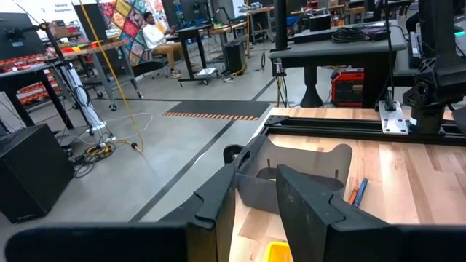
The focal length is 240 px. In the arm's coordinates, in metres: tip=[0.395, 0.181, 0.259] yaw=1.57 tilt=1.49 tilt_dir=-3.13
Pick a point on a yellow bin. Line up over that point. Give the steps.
Yellow bin: at (280, 251)
Where the gripper would land: below the image
Gap right in the image ≈ 0.012 m
Gap up in the image ≈ 0.121 m
Image right, in the arm's axes = (cos(yaw), sin(yaw)) = (cos(1.57), sin(1.57)) = (0.001, 1.000)
Image up, in the arm's axes = (-sin(yaw), cos(yaw)) = (-1.000, 0.001)
Move = gap right × image right + gap up × image up = 0.012 × (0.001, 1.000) + 0.121 × (-1.000, 0.001) = (-0.121, 0.012) m
New position = tip + move = (0.395, 0.181) + (-0.121, 0.012) = (0.274, 0.193) m
Distance to move = √((-0.121)² + 0.012²) = 0.122 m
Lined up before the move (within 0.02 m)? 0.122 ≥ 0.02, so no
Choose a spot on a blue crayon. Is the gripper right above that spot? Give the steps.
Blue crayon: at (358, 199)
Where the gripper would land: below the image
Gap right in the image ≈ 0.163 m
Gap up in the image ≈ 0.232 m
Image right, in the arm's axes = (cos(yaw), sin(yaw)) = (cos(1.57), sin(1.57)) = (0.001, 1.000)
Image up, in the arm's axes = (-sin(yaw), cos(yaw)) = (-1.000, 0.001)
Move = gap right × image right + gap up × image up = 0.163 × (0.001, 1.000) + 0.232 × (-1.000, 0.001) = (-0.232, 0.163) m
New position = tip + move = (0.395, 0.181) + (-0.232, 0.163) = (0.163, 0.344) m
Distance to move = √((-0.232)² + 0.163²) = 0.284 m
Lined up (within 0.02 m)? 0.284 ≥ 0.02, so no
